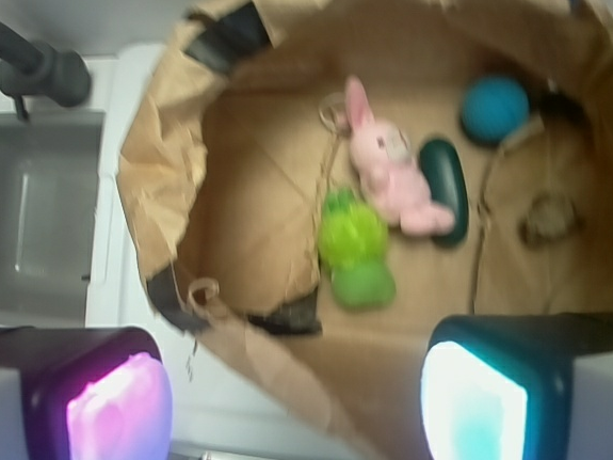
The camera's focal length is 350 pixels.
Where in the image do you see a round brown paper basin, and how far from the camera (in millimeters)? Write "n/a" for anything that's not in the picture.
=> (163, 178), 147 millimetres
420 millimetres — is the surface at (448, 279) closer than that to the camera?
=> Yep
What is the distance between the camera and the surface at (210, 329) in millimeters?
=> 122
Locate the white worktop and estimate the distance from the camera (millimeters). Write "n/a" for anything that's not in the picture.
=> (119, 94), 256 millimetres
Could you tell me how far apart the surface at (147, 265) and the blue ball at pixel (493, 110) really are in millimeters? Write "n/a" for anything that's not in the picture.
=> 213
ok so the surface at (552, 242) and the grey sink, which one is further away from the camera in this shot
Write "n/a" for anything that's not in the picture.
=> grey sink
